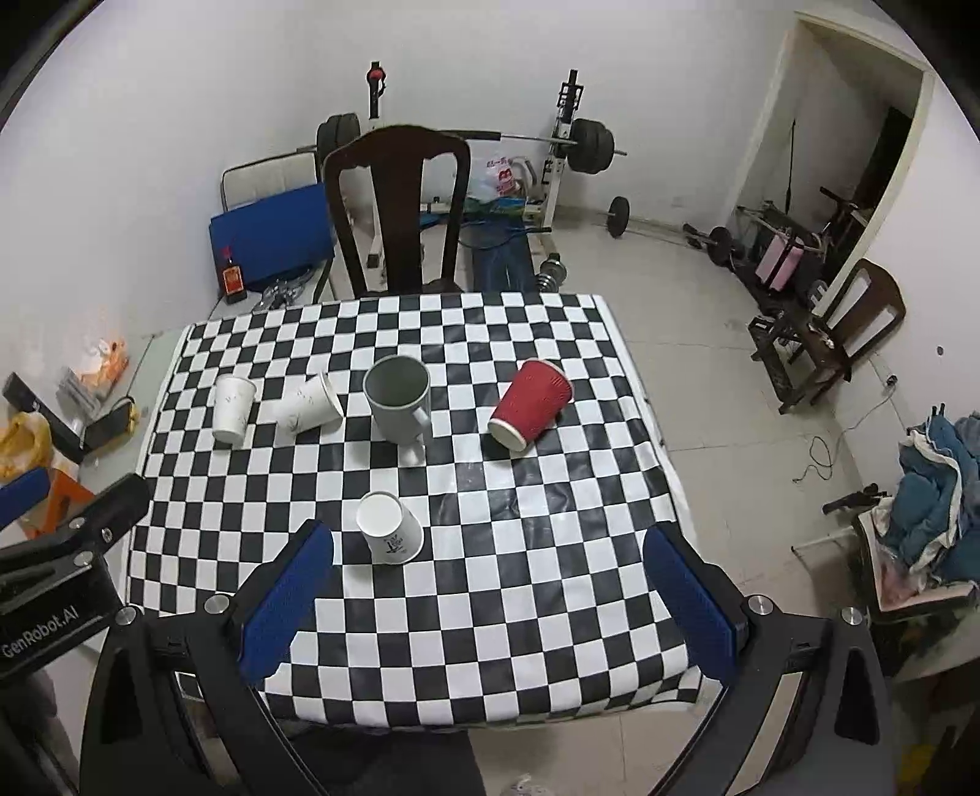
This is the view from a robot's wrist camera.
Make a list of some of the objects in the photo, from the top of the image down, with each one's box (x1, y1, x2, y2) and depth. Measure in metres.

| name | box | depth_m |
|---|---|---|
| barbell | [443, 118, 628, 174] | 1.519 |
| dark wooden chair | [323, 125, 470, 298] | 0.857 |
| white plastic bag | [467, 152, 515, 203] | 1.729 |
| blue folder | [209, 184, 334, 290] | 1.062 |
| dumbbell | [681, 223, 745, 266] | 2.211 |
| red labeled bottle | [221, 246, 247, 304] | 1.054 |
| gray mug | [363, 355, 431, 445] | 0.509 |
| red paper cup | [488, 359, 572, 452] | 0.508 |
| white paper cup | [276, 373, 343, 435] | 0.487 |
| white paper cup | [212, 374, 257, 445] | 0.481 |
| white paper cup | [356, 491, 424, 565] | 0.380 |

